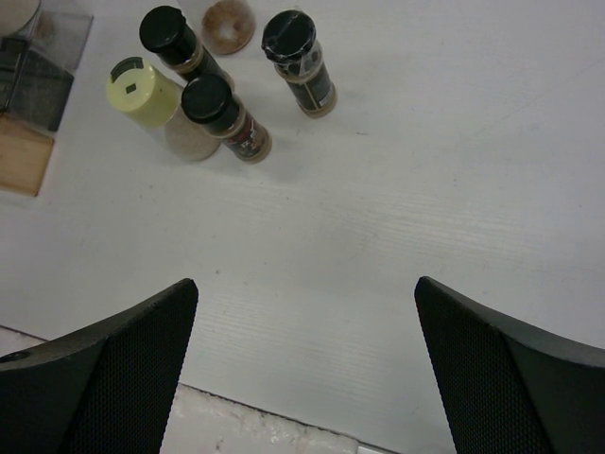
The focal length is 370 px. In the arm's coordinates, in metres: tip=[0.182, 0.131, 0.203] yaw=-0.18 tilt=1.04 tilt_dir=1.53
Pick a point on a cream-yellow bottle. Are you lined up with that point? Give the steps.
Cream-yellow bottle: at (142, 94)
Where the gripper would land if lowered vertically: (359, 283)
Offset right in the image ≈ -0.153 m
Offset up in the image ≈ 0.145 m
Image right, in the arm's axes = (cos(yaw), sin(yaw)) = (cos(-0.18), sin(-0.18)) = (0.984, -0.179)
Image up, in the arm's axes = (-sin(yaw), cos(yaw)) = (0.179, 0.984)
Move = offset right × image right + offset up × image up = -0.153 × (0.984, -0.179) + 0.145 × (0.179, 0.984) = (-0.125, 0.170) m
New position = tip + move = (0.182, 0.131) + (-0.125, 0.170) = (0.057, 0.301) m
Length of the move = √((-0.125)² + 0.170²) = 0.211 m
Lined up (within 0.02 m)? 0.211 ≥ 0.02, so no
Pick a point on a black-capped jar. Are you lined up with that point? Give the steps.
Black-capped jar: at (209, 101)
Where the gripper would land if lowered vertically: (359, 283)
Offset right in the image ≈ -0.096 m
Offset up in the image ≈ 0.132 m
Image right, in the arm's axes = (cos(yaw), sin(yaw)) = (cos(-0.18), sin(-0.18)) = (0.984, -0.179)
Image up, in the arm's axes = (-sin(yaw), cos(yaw)) = (0.179, 0.984)
Move = offset right × image right + offset up × image up = -0.096 × (0.984, -0.179) + 0.132 × (0.179, 0.984) = (-0.071, 0.147) m
New position = tip + move = (0.182, 0.131) + (-0.071, 0.147) = (0.111, 0.278) m
Length of the move = √((-0.071)² + 0.147²) = 0.163 m
Lined up (within 0.02 m)? 0.163 ≥ 0.02, so no
